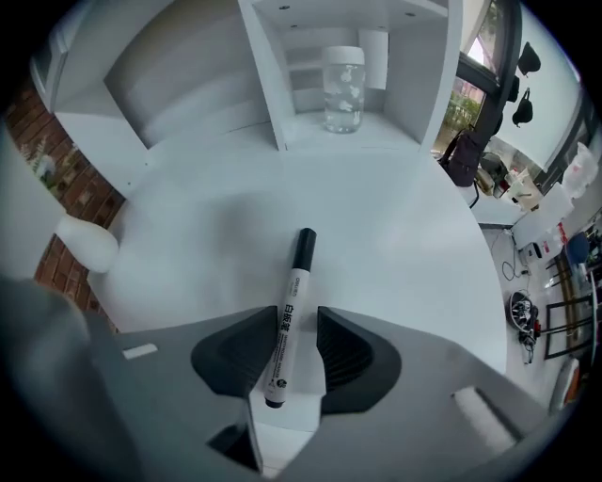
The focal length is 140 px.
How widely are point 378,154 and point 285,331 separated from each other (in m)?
0.264

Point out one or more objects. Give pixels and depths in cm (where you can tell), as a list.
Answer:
- counter (403,216): 13.0 cm
- marker (289,316): 9.6 cm
- jar (342,74)

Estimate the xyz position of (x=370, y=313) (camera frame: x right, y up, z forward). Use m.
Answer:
(0.053, -0.056, 0.094)

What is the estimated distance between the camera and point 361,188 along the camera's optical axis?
0.158m

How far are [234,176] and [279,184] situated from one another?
0.301 ft

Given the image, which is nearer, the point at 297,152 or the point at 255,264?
the point at 255,264

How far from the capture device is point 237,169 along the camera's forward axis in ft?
0.733

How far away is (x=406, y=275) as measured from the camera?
4.03 inches

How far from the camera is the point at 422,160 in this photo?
17.5 cm

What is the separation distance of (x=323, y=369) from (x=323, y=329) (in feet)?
0.097

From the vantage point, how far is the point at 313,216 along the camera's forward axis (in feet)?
0.479

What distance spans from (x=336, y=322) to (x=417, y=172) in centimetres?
22.7

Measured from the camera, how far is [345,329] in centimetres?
6.9

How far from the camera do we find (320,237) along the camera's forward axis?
13.2 centimetres

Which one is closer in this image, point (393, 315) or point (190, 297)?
point (393, 315)

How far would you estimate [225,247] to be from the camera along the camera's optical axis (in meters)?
0.143

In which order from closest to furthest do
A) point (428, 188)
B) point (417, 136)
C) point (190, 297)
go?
point (190, 297) < point (428, 188) < point (417, 136)

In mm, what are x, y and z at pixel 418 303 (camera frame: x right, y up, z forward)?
(96, -53, 89)
